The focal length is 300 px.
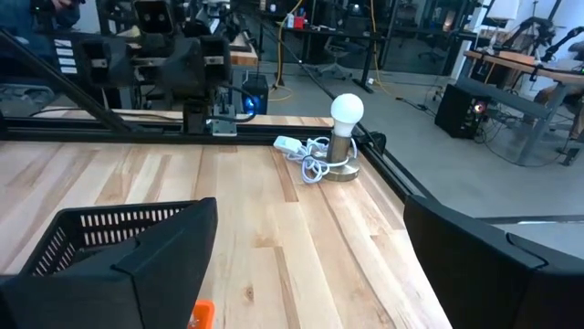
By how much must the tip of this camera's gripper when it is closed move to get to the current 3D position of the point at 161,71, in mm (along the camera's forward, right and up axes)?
(214, -151, 120)

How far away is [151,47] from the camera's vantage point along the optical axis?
1.272ft

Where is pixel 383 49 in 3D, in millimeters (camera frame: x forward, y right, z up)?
(4509, 1411, 1744)

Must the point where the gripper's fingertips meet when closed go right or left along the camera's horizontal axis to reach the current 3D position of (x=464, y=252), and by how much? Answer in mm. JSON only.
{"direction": "right", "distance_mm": 35}

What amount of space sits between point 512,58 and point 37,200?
3.509 m

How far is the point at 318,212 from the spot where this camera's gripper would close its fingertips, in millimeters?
369

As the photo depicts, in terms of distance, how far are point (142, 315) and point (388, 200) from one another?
0.505m

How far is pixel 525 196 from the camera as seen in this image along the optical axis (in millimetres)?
2431

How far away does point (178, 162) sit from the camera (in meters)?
0.555

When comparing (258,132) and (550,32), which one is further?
(550,32)

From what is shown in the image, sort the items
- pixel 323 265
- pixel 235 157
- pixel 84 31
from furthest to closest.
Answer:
pixel 84 31 → pixel 235 157 → pixel 323 265

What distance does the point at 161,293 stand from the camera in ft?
0.225

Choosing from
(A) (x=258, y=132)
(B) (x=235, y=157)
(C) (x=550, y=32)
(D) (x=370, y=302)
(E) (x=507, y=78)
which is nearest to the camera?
(D) (x=370, y=302)

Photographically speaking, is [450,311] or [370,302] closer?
[450,311]

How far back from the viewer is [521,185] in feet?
8.473

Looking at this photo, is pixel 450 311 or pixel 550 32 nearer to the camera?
pixel 450 311

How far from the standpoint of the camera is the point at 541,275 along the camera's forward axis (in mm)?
57

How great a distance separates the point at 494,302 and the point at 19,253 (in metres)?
0.456

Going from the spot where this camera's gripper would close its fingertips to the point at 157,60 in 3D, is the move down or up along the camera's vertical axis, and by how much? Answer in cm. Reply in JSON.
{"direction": "up", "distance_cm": 15.4}

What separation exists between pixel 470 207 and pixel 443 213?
8.130ft

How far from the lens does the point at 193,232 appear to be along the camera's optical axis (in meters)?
0.085

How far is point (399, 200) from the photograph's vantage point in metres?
0.528

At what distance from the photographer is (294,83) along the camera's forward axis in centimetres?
426.2

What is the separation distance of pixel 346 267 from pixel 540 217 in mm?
2573

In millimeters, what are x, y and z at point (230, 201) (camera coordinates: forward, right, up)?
(470, -95, -58)

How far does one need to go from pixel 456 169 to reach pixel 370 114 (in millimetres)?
1381

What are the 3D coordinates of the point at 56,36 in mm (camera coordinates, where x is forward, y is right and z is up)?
(1448, -1155, 631)
